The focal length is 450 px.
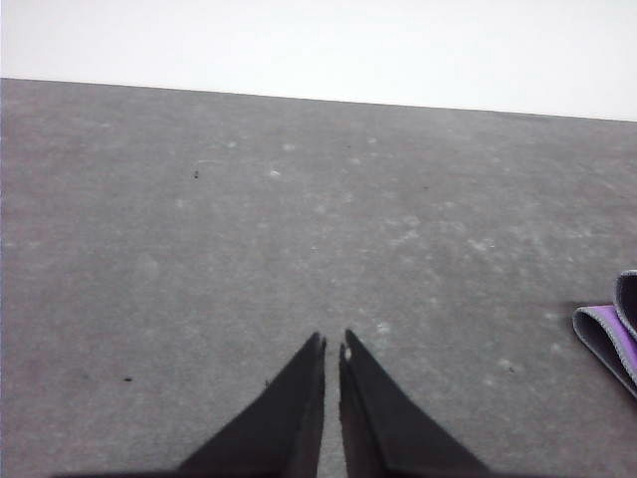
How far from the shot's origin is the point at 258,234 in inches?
14.80

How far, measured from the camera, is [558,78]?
740mm

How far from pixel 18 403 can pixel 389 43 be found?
0.637 m

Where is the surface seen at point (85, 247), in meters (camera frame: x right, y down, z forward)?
(-0.182, 0.007, 0.336)

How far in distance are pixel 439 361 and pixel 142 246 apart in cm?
23.1

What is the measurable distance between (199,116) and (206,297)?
14.24 inches

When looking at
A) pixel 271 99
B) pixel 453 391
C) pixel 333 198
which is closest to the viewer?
pixel 453 391

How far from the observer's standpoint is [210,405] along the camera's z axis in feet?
0.773

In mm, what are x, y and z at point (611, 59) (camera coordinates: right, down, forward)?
(453, -289, 733)

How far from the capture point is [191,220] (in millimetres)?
383

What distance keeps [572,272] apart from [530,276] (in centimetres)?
4.2

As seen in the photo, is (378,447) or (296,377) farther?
(296,377)

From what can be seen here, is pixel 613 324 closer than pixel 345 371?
No

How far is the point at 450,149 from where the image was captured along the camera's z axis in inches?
23.12

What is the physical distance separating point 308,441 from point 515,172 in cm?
52.7

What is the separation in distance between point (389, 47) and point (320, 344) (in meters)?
0.654

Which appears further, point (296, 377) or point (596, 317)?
point (596, 317)

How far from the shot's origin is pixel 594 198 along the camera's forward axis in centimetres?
50.7

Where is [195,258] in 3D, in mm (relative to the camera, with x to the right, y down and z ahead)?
(-102, 15, 338)

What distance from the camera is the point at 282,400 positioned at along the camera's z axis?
3.46 inches

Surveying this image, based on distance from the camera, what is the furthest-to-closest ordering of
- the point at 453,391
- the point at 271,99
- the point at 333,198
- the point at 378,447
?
the point at 271,99
the point at 333,198
the point at 453,391
the point at 378,447

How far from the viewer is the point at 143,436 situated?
0.713 feet

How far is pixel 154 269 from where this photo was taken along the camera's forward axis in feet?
1.059
